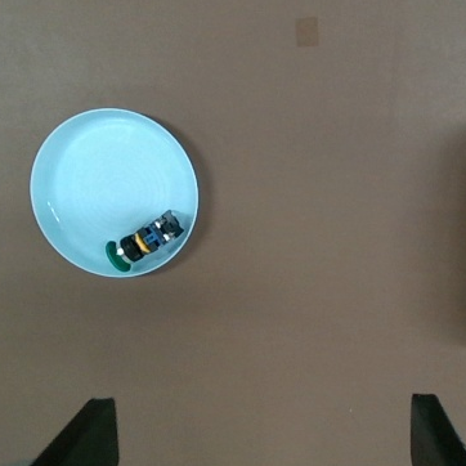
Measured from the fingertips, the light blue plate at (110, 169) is 45 cm away.
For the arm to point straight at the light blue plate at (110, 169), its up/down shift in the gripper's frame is 8 cm up.
